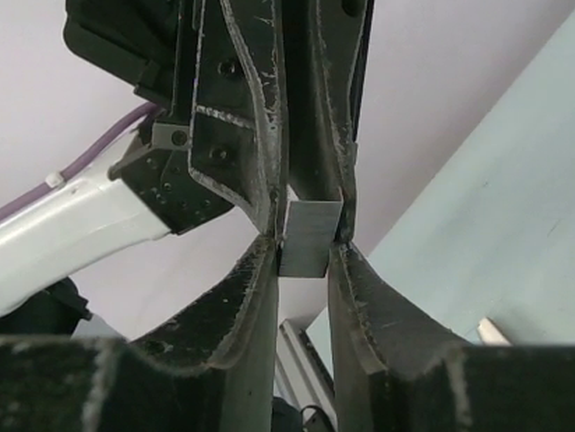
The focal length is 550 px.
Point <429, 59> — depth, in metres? Estimated at 0.795 m.
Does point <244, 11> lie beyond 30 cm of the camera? no
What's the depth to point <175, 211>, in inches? Maybe 13.4 in.
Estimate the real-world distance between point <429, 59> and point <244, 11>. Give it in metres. 0.707 m or so.
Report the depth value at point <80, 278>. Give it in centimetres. The depth is 78.0 cm.
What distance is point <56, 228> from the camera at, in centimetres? 35.3 cm from the camera.
